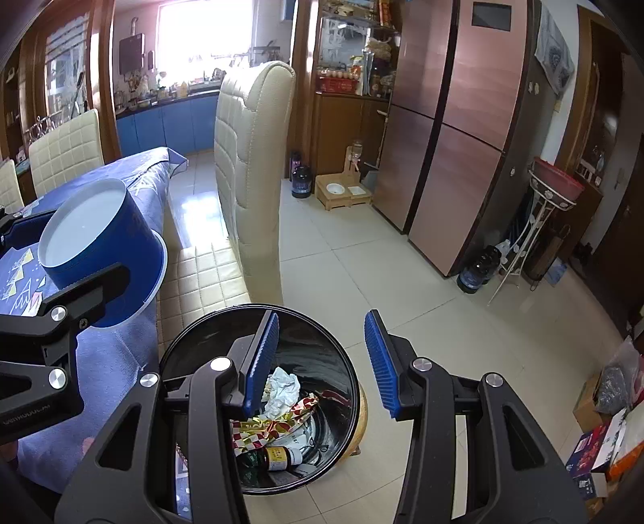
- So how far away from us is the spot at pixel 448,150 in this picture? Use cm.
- roughly 106.6 centimeters
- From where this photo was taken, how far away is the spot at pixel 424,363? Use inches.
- roughly 2.9 inches
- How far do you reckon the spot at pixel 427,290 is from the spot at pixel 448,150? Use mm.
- roughly 758 millimeters
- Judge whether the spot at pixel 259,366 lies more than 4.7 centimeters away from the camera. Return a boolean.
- true
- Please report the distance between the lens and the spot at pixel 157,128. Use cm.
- roughly 224.9 centimeters
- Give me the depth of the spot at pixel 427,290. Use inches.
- roughly 50.1 inches
